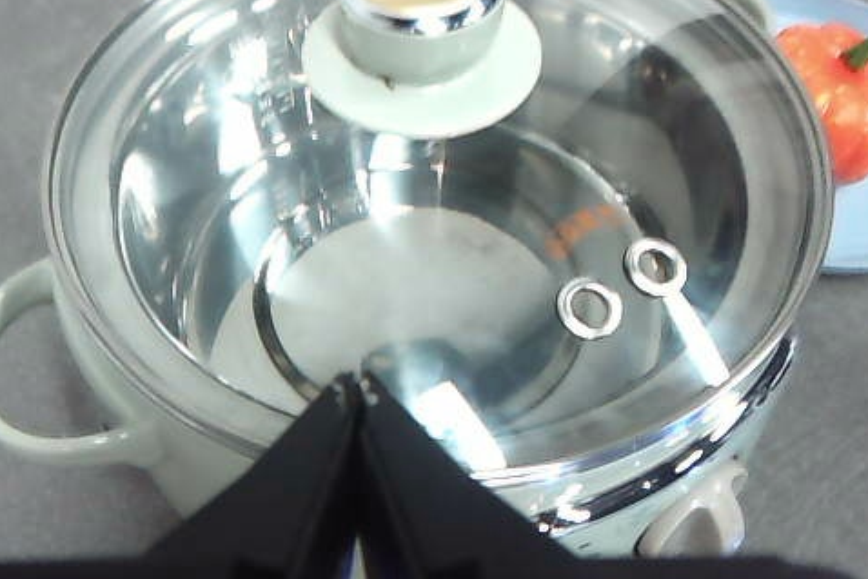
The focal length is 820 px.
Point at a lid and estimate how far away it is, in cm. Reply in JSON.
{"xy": [565, 260], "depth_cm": 33.8}
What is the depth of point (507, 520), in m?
0.085
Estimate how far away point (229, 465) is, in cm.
21.3
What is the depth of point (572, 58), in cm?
32.0
